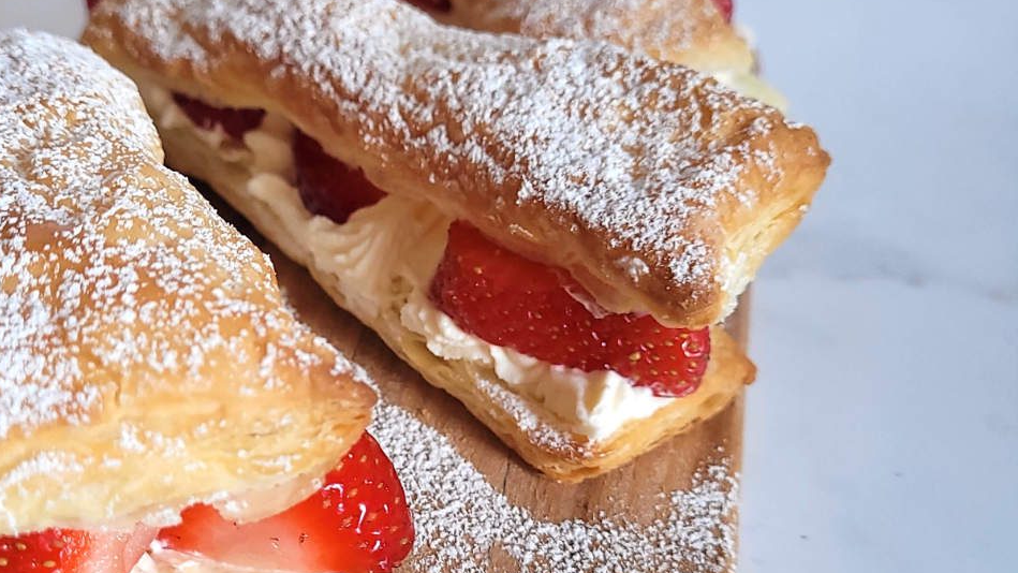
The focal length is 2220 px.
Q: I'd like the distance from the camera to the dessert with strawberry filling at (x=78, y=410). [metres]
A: 0.249 m.
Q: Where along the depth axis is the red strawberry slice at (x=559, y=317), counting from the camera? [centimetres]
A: 30.5 cm.
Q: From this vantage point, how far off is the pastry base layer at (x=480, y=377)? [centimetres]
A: 31.3 cm.
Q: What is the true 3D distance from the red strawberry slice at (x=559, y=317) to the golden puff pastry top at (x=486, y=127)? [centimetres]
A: 2.8 cm.
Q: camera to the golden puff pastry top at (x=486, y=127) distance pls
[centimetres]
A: 30.3 cm.
